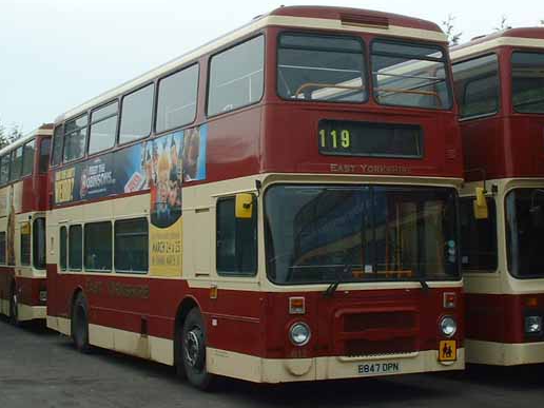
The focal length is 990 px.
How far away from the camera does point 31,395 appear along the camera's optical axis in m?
12.3

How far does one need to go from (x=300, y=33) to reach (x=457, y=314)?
3.58m

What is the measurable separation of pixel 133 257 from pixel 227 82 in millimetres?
4097

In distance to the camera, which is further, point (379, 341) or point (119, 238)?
point (119, 238)

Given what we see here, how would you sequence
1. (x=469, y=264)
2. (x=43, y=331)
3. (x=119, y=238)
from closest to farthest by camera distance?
(x=469, y=264) < (x=119, y=238) < (x=43, y=331)

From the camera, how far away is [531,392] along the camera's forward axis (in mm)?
11685

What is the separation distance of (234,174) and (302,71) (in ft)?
4.58

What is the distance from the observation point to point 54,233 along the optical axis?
19013 millimetres

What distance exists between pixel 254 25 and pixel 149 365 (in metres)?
6.73

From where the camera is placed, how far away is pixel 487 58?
12.4 meters

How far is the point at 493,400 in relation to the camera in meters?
11.2

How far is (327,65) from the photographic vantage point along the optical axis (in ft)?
35.6

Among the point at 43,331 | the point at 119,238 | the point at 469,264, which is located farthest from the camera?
the point at 43,331

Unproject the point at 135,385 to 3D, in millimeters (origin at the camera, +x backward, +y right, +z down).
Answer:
(-13180, -1810, 2405)

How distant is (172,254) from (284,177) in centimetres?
327

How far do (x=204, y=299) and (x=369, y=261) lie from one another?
237 cm

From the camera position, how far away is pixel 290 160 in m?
10.4

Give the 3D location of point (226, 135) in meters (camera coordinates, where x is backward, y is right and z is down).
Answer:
(-11.50, -0.53, -0.79)

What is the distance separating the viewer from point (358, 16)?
11.1 metres

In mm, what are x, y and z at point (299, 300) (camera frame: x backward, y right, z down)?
(-10277, 290, 1008)

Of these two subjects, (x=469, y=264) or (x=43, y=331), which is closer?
(x=469, y=264)

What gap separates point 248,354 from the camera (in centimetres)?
1065
